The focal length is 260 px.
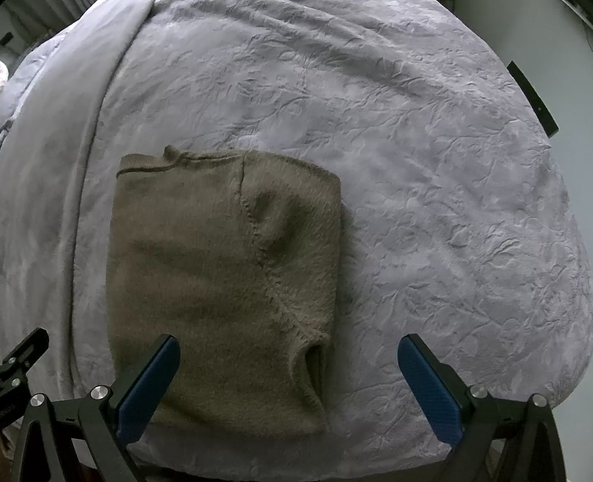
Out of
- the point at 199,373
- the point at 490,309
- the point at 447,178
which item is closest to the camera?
the point at 199,373

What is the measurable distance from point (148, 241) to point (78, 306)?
6.27 inches

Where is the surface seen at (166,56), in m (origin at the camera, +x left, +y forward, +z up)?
(0.224, 0.335, 0.337)

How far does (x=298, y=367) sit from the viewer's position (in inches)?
7.30

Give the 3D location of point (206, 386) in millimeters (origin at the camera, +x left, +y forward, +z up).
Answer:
(74, 180, -118)

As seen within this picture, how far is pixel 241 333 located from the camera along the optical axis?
0.642 feet

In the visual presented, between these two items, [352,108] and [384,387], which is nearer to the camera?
[384,387]

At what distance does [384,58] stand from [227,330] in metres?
0.399

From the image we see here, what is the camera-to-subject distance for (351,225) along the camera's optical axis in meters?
0.251

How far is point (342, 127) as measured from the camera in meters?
0.279

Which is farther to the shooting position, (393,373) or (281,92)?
(281,92)

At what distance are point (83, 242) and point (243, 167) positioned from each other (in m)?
0.239

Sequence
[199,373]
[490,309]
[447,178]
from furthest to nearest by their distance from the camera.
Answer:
[447,178], [490,309], [199,373]

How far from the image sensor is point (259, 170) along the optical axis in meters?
0.245

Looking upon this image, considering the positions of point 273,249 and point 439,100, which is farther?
point 439,100

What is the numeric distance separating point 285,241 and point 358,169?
0.116 meters

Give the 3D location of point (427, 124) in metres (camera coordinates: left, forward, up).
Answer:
(-0.165, 0.277, 0.150)

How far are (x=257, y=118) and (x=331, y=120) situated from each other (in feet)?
0.283

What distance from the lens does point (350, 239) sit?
0.248 meters

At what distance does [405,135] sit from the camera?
276 millimetres

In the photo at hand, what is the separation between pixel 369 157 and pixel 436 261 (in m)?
0.132

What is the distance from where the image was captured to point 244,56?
0.315m

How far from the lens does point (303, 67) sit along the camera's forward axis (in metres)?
0.301
